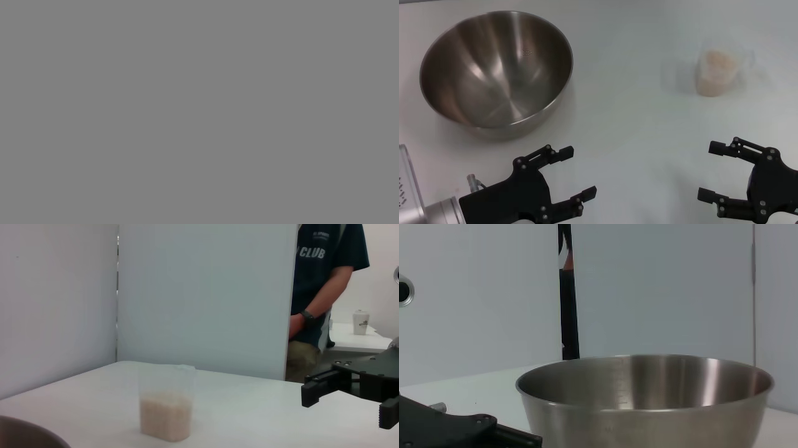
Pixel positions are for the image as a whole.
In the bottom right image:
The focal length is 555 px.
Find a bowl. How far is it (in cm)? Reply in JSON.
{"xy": [644, 424], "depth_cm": 40.2}
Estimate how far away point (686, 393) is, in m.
0.556
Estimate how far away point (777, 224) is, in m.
0.647
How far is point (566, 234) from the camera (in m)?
1.059
